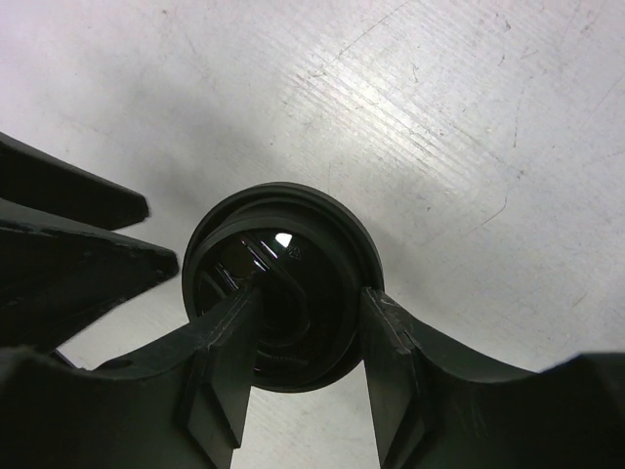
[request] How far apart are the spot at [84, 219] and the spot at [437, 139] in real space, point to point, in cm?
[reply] 19.4 cm
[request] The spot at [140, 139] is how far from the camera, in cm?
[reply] 26.9 cm
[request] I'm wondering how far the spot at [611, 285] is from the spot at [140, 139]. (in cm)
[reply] 30.9 cm
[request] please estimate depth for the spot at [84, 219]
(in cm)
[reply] 18.4 cm
